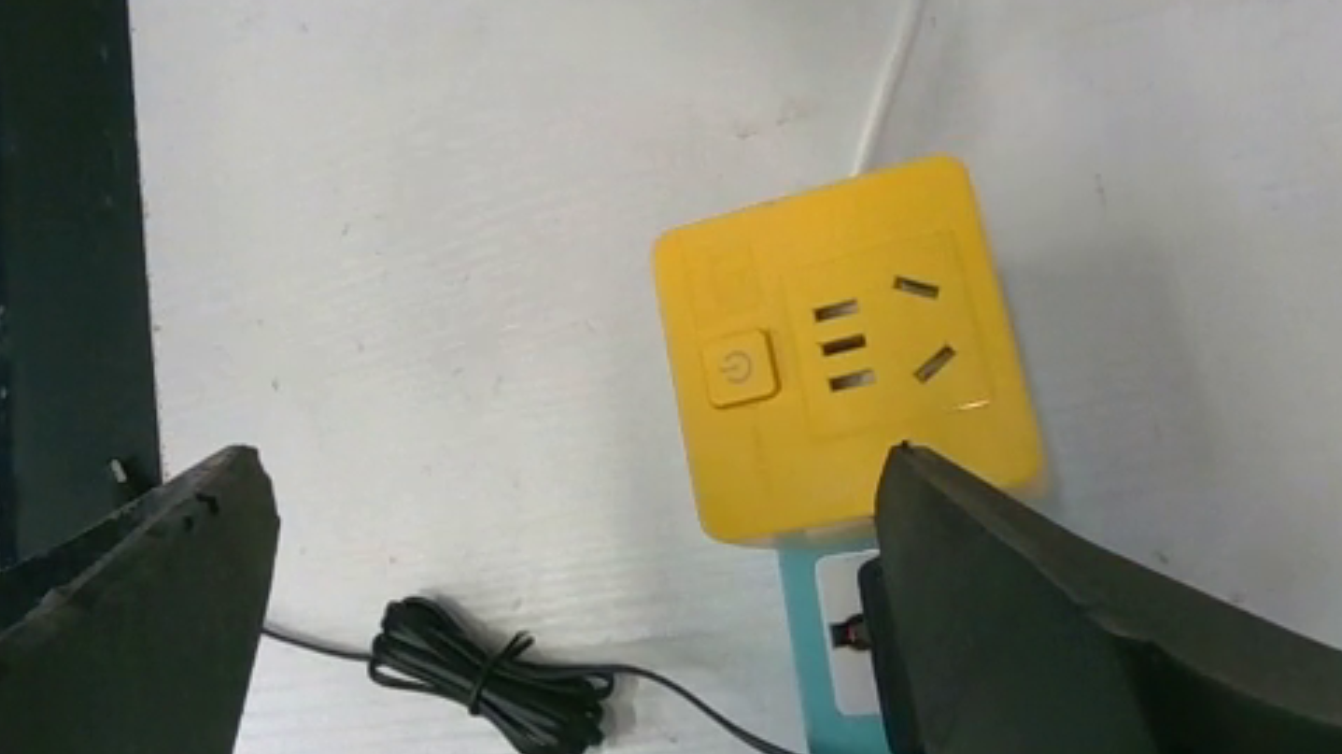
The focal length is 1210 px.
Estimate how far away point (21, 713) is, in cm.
8.3
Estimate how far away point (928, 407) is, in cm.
19.3
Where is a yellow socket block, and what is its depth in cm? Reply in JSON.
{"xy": [839, 340], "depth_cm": 20.1}
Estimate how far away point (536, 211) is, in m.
0.324
